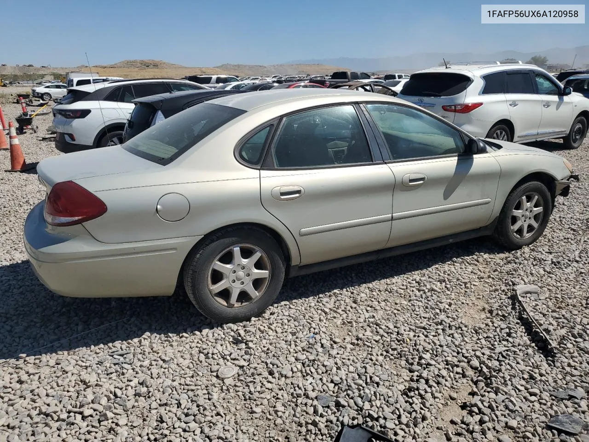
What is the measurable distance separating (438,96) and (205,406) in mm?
6947

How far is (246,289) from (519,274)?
255 cm

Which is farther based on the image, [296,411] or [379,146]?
[379,146]

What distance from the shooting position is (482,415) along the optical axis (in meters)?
2.59

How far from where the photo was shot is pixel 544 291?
395 cm

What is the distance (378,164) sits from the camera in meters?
3.74

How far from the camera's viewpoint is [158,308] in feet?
12.1

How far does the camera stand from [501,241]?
4602 millimetres

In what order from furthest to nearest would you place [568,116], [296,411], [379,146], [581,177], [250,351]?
[568,116]
[581,177]
[379,146]
[250,351]
[296,411]

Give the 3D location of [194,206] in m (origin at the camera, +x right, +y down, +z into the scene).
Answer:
(-0.65, -0.09, 3.04)

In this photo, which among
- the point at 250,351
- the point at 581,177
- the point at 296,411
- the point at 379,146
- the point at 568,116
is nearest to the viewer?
the point at 296,411

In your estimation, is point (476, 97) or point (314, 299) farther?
point (476, 97)

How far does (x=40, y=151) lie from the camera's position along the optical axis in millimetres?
11273

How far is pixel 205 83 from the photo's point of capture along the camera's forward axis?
27.8 meters

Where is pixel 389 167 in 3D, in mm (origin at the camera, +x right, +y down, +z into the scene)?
(768, -433, 3760)

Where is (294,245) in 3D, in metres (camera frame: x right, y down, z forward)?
(0.00, 0.18, 3.46)

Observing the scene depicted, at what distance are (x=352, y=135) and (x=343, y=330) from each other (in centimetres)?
153

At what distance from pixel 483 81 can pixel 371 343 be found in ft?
21.0

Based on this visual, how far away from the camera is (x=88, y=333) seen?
131 inches

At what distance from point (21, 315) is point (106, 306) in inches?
24.3

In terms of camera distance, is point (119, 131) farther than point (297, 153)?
Yes

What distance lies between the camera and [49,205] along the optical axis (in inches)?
118

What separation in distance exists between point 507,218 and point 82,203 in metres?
3.73
